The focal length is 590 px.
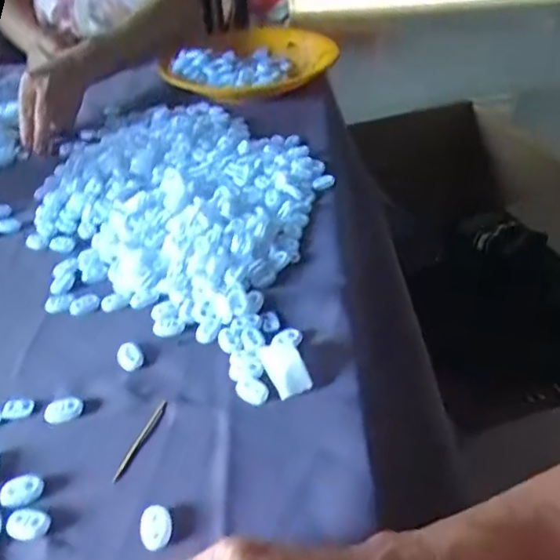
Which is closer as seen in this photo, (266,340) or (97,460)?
(97,460)

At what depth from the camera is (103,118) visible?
2.417 ft

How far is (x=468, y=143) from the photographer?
1212 mm

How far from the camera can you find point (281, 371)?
1.264ft

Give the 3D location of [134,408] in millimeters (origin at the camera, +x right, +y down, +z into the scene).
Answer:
(-94, 83, 381)

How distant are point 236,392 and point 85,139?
430 mm

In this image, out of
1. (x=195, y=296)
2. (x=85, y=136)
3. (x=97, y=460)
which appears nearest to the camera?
(x=97, y=460)

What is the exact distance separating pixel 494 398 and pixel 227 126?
0.413 meters

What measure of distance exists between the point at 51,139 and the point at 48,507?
472 mm

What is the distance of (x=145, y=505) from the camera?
1.071 ft

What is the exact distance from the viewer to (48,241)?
0.529 metres

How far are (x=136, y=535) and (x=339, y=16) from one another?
2227mm

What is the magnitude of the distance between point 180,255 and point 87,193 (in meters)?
0.155

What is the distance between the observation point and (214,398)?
38.3 centimetres

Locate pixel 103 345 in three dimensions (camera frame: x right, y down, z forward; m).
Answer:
(-0.126, 0.047, 0.424)

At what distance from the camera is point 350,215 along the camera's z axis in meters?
0.542

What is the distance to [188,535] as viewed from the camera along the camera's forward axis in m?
0.311

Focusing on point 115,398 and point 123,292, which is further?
point 123,292

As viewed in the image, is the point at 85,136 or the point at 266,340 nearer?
the point at 266,340

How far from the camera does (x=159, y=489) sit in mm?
334

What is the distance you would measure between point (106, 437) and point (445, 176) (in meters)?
1.084

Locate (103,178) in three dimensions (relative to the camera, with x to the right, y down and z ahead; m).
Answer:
(-0.178, -0.102, 0.596)

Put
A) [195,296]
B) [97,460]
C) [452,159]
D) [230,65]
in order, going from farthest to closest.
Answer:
[452,159]
[230,65]
[195,296]
[97,460]
